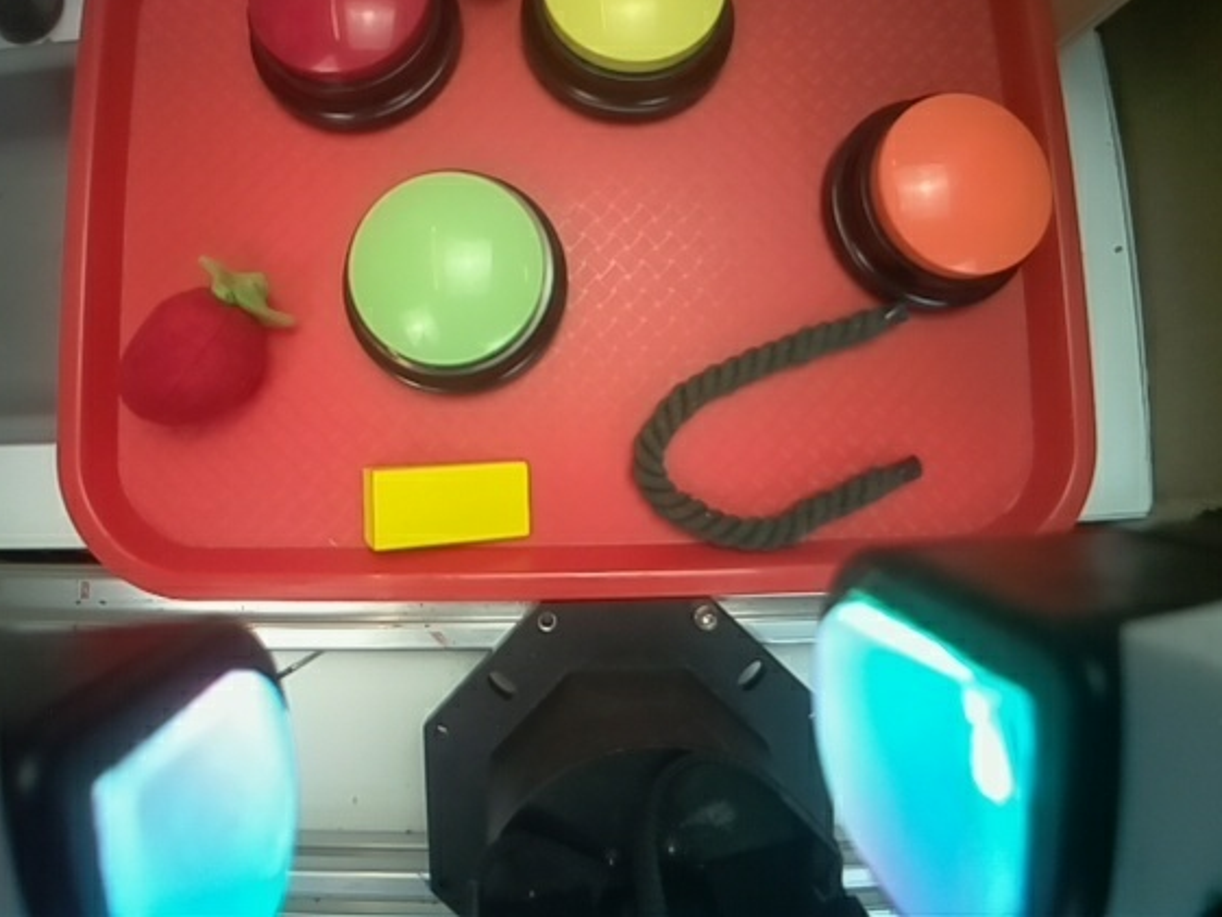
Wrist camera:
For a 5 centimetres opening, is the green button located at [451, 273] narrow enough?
no
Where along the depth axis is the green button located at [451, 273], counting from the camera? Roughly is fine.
26 centimetres
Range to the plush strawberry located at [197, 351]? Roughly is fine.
25 centimetres
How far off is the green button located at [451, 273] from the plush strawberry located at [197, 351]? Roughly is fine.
9 centimetres
